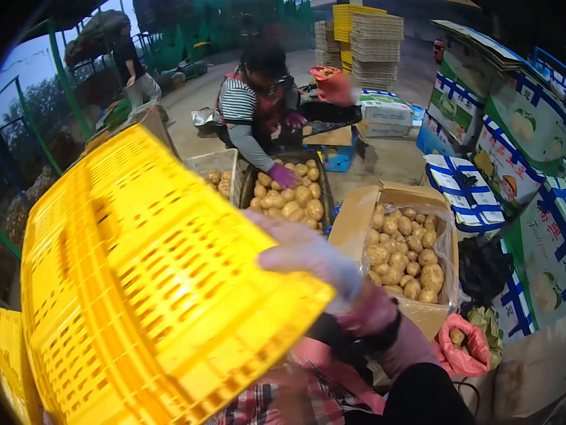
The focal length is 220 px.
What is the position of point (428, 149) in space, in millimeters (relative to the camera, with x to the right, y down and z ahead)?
(1142, -527, 1386)

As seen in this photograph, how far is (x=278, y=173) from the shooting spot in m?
1.076

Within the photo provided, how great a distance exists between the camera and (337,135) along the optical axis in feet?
3.808

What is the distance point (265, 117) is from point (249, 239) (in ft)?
3.508

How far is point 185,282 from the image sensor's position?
199 mm

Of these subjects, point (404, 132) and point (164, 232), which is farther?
point (404, 132)

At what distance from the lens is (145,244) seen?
22.5 centimetres

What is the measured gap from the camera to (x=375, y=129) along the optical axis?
5.079 ft

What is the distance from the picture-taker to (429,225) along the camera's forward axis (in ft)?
2.442

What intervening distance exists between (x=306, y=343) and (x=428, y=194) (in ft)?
2.346

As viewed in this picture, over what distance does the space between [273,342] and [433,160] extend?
1102 mm

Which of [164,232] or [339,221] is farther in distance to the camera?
[339,221]

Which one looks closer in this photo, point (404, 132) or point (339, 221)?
point (339, 221)

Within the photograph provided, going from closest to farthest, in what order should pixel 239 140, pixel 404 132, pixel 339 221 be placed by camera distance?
pixel 339 221, pixel 239 140, pixel 404 132

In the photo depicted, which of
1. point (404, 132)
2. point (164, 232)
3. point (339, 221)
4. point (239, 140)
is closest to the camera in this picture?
point (164, 232)

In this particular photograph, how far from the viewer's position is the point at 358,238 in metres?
0.649

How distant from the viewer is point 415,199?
74.4 centimetres

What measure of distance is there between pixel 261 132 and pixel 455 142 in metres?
1.297

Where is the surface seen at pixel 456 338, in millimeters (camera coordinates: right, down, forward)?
(696, 489, 543)

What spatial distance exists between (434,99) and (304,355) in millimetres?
1689

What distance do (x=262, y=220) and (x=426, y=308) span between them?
52.5cm

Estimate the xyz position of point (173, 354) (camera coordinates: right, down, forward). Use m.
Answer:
(-0.096, 0.118, 0.140)

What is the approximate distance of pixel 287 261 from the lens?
7.52 inches
